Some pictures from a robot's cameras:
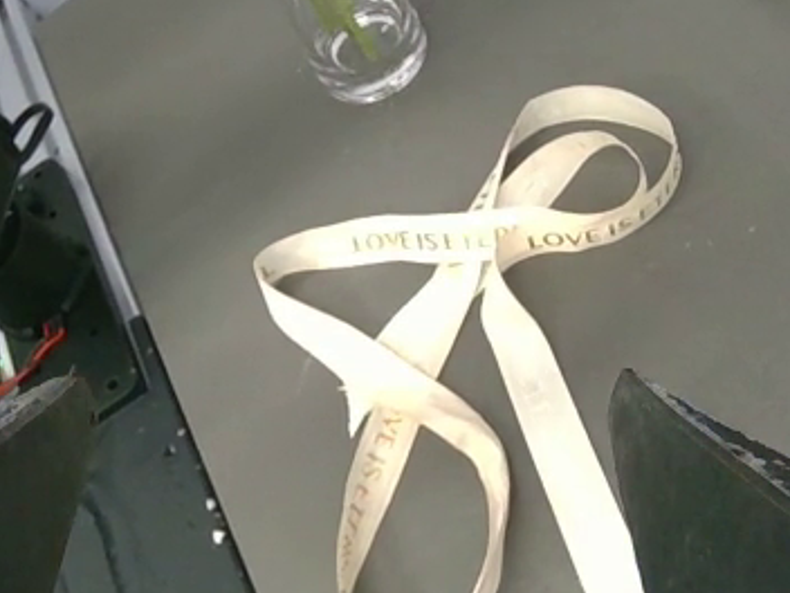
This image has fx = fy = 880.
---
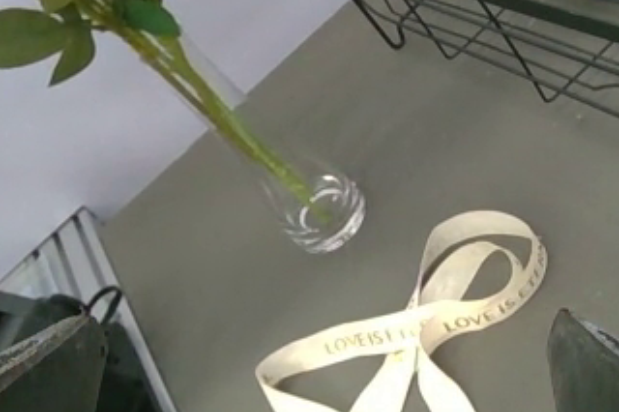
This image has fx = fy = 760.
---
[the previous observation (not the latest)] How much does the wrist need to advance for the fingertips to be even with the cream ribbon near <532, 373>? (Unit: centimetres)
14.4 cm
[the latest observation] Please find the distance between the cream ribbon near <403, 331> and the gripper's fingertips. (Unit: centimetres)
36.9 cm
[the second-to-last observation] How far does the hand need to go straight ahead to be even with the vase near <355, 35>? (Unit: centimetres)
32.7 cm
